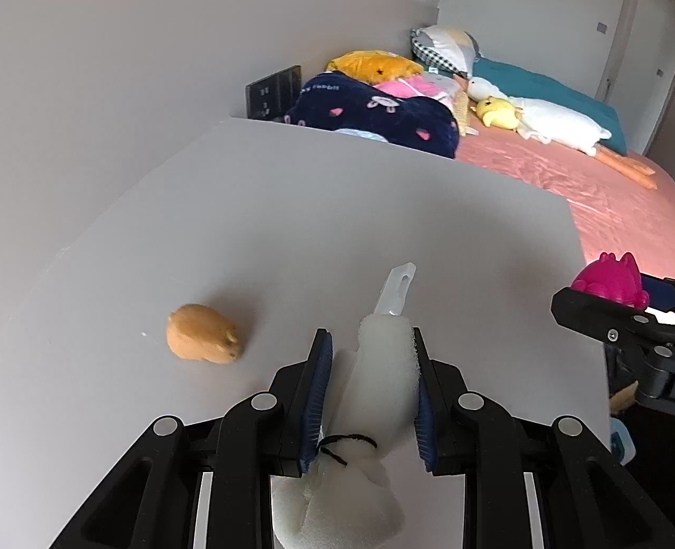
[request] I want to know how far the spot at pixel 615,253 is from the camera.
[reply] 27.6 inches or so.
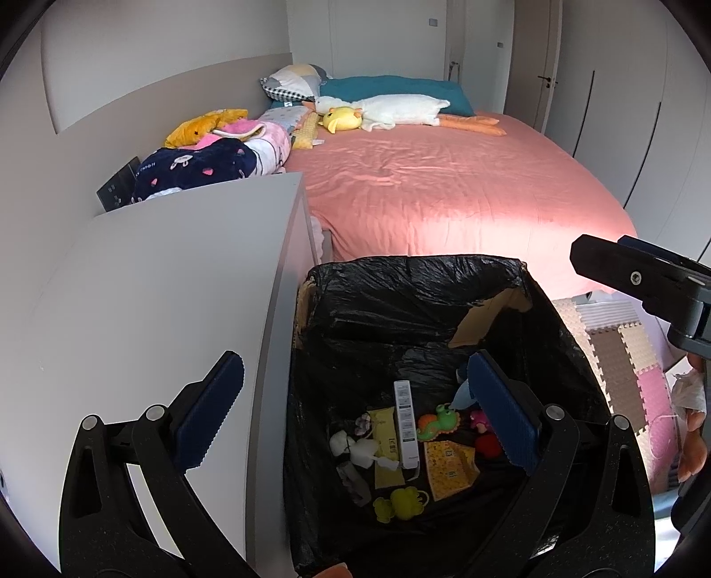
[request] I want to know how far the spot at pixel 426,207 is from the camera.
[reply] 31.3 inches or so.
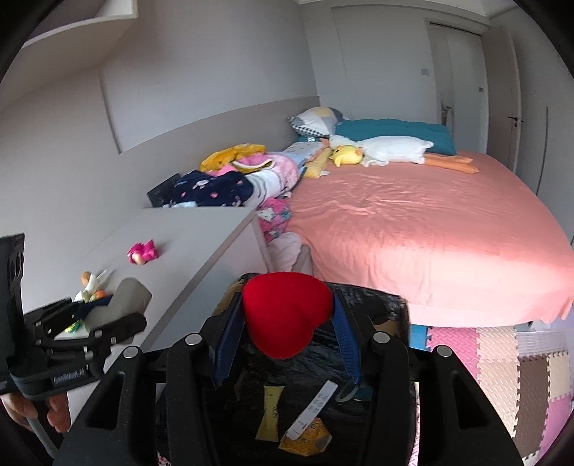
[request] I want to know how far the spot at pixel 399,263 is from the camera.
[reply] 28.4 inches or so.
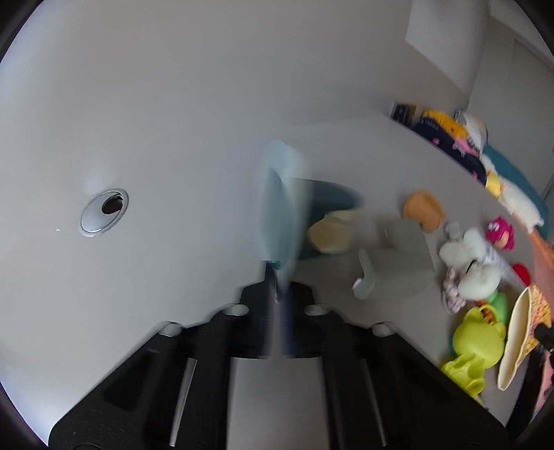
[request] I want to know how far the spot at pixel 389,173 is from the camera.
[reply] 10.0 inches or so.
